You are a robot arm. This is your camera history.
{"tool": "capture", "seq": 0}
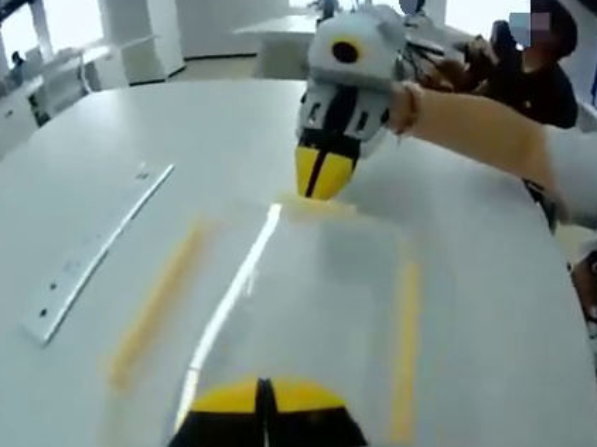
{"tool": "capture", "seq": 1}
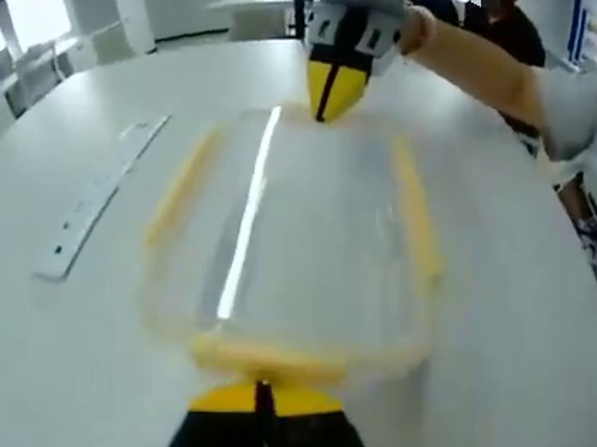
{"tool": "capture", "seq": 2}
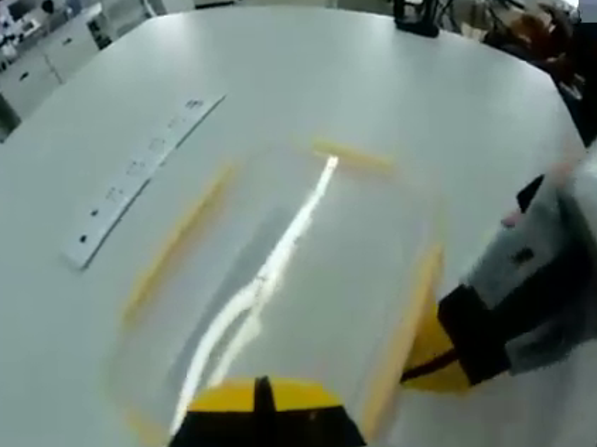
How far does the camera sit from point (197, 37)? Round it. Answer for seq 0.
158 inches

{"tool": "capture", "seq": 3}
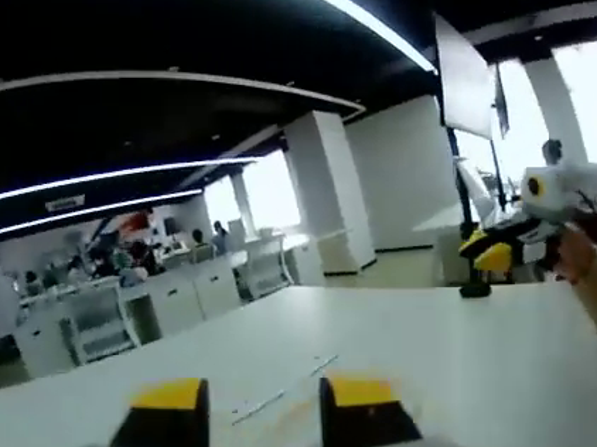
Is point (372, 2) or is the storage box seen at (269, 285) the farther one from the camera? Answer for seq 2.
point (372, 2)

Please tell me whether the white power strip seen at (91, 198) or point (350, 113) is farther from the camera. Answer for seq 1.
point (350, 113)

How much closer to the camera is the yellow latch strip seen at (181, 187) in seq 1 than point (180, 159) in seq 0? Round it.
5 inches

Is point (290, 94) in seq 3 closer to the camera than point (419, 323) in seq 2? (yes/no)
no

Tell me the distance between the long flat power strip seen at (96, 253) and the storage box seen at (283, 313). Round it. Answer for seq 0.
8 inches

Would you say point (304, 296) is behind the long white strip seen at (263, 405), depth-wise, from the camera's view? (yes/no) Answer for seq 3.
yes

